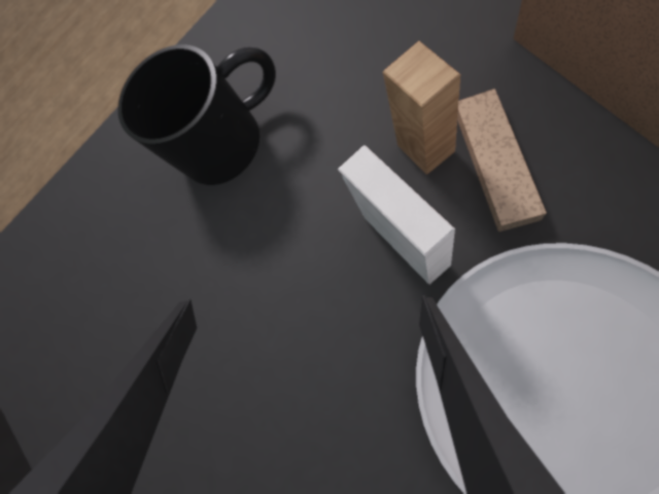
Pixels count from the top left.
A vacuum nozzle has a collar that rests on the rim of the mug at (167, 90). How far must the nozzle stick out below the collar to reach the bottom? 3 inches.
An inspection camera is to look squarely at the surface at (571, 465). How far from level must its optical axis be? 90 degrees.
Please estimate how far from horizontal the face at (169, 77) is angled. 90 degrees.
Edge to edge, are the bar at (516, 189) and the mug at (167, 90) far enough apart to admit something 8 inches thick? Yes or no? No.
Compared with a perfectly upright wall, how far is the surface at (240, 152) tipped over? 1 degree.
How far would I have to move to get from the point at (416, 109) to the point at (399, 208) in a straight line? 2 inches.
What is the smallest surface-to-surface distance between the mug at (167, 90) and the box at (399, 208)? 4 inches.
